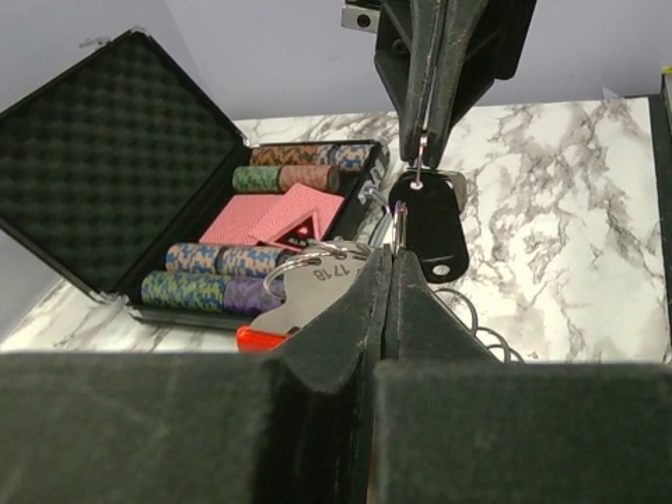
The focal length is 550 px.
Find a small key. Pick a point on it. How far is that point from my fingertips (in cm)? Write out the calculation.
Where the fingertips would meet: pixel (394, 266), depth ~ 14.9 cm
Small key: pixel (434, 233), depth ~ 18.1 cm
Forward = object depth - fingertip depth = 18.1 - 14.9 = 3.2 cm
Right of the fingertips ~ 1.2 cm
Down from the fingertips ~ -0.7 cm
Straight-line distance = sqrt(forward**2 + right**2 + down**2) = sqrt(3.2**2 + 1.2**2 + (-0.7)**2) = 3.5 cm
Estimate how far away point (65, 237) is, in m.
0.562
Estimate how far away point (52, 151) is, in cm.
57.5
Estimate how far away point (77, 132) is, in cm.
60.2
